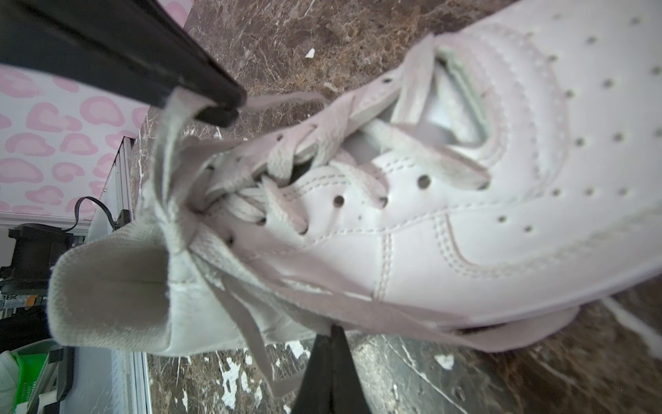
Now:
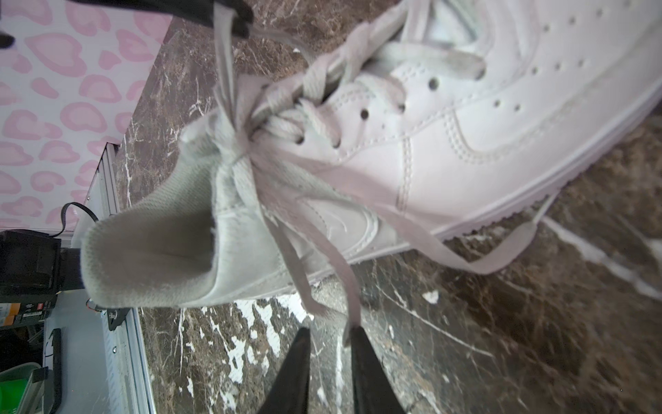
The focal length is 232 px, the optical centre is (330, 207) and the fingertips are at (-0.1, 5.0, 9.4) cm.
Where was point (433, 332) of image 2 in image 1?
[445, 403]
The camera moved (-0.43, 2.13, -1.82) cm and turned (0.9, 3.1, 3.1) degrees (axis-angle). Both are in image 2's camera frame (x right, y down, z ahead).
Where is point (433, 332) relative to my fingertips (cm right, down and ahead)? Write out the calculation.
In image 1: (445, 403)
Lens distortion: small
Corrected for the turn = (445, 403) rotated by (-0.9, -3.1, -3.1) degrees = (441, 398)
Disparity in y = 398 - 332 = 66 px
Pixels from centre = 398 - 207 = 191 px
Depth = (focal length * move down - pixels from centre * move ahead) / disparity = (232 * 2.13 - 191 * (-1.82)) / 66 = (494.16 - (-347.62)) / 66 = 841.78 / 66 = 12.8 cm
Right of the camera: about 5.7 cm
Down from the camera: about 6.4 cm
From the fingertips = (right, down, depth) - fingertips = (5.7, 6.4, 12.8) - (-0.1, 5.0, 9.4) = (5.8, 1.4, 3.4) cm
Is that point where the fingertips would close? no
